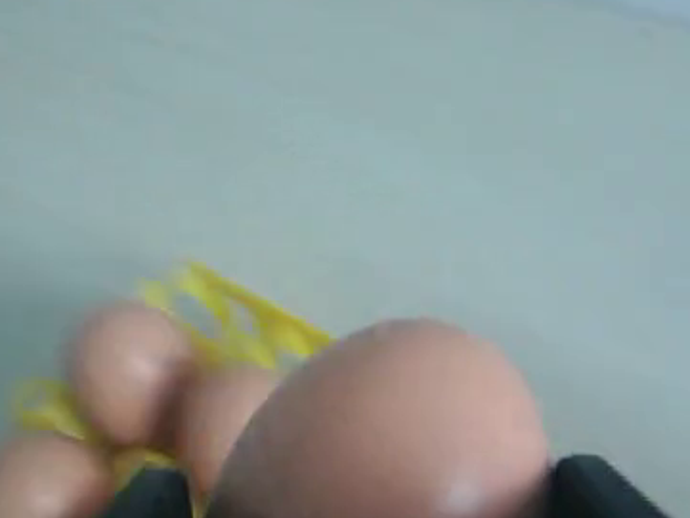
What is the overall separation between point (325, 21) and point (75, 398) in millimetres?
222

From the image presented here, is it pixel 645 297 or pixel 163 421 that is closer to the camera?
pixel 163 421

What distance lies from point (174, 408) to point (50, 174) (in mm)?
176

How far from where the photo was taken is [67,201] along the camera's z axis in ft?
1.301

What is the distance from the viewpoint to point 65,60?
17.33 inches

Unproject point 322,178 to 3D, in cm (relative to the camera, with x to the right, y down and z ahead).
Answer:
(-0.9, -3.3, 38.4)

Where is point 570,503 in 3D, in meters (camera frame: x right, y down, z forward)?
(0.026, 0.028, 0.109)

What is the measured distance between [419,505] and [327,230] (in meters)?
0.272

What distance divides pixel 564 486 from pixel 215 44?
353 mm

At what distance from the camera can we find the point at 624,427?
31.1cm

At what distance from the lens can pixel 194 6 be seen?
446 mm

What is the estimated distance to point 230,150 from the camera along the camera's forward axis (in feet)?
1.309

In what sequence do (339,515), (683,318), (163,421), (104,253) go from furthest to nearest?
(104,253)
(683,318)
(163,421)
(339,515)

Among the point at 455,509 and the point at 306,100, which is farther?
the point at 306,100

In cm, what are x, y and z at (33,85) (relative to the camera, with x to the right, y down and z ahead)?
(-14.2, -7.9, 43.5)

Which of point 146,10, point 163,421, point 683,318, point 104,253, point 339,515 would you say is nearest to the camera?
point 339,515

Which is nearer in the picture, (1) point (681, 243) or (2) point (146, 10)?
(1) point (681, 243)

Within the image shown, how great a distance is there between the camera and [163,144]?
40.5 cm

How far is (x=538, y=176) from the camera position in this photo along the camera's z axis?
1.211ft

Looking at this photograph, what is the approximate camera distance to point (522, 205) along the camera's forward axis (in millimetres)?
363

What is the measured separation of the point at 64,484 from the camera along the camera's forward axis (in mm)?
256

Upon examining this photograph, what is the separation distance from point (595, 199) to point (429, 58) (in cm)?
10.0
